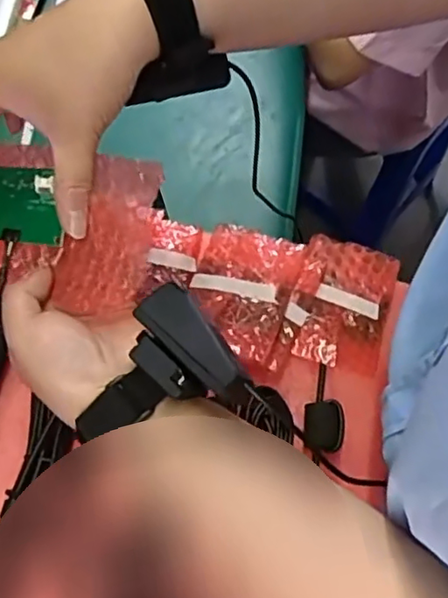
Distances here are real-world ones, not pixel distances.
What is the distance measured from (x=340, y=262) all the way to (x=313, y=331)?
61mm

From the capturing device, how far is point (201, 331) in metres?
0.304

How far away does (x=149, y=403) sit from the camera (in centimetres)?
30.0

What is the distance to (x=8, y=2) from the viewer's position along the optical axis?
2.312 feet

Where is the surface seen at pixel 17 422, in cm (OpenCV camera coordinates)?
(-14.3, 8.6, 39.2)

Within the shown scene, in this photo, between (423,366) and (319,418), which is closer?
(423,366)

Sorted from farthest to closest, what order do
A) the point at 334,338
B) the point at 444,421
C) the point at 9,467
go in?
the point at 334,338 > the point at 9,467 > the point at 444,421

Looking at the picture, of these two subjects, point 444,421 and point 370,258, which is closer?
point 444,421

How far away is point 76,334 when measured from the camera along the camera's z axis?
31.8cm

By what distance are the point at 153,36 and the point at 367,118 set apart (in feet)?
2.305

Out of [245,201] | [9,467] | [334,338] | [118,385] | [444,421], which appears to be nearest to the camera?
[444,421]

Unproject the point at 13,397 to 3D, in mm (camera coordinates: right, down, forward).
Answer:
(-148, 70, 399)

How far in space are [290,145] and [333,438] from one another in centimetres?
42.8

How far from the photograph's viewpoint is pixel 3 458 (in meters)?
0.382

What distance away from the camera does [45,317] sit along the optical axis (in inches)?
12.55

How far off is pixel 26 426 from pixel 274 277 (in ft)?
0.664

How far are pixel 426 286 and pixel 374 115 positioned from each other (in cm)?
68.6

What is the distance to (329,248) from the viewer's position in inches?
17.97

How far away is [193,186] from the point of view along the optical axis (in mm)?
706

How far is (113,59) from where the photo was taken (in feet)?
1.016

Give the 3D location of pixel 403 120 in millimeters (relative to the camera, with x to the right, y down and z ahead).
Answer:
(269, -265, 943)

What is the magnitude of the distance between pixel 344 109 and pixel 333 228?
371mm

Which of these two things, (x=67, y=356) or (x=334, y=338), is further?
(x=334, y=338)
